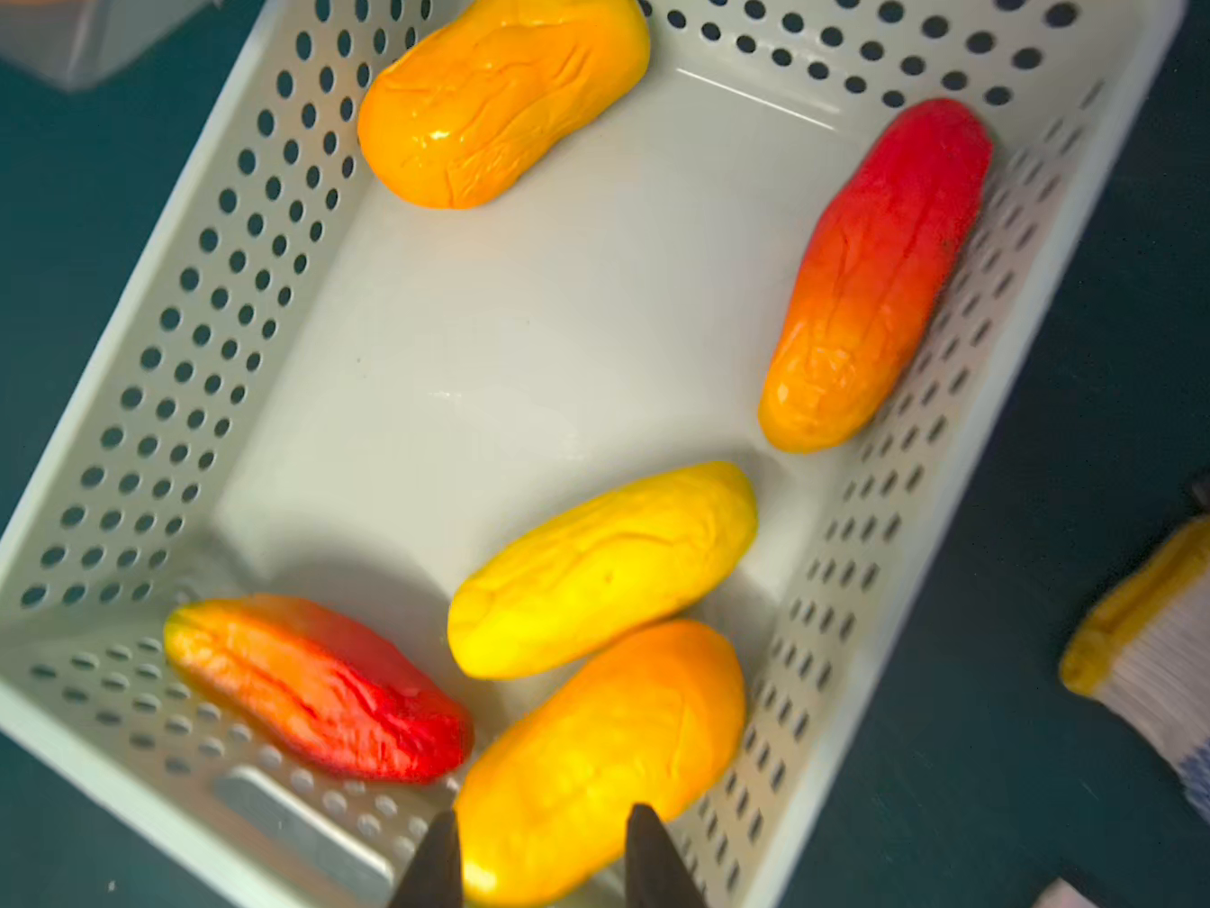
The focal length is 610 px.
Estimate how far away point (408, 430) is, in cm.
26.7
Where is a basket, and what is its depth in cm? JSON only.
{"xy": [376, 376], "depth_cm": 27.1}
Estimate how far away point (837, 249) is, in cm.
20.6
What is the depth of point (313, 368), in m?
0.276
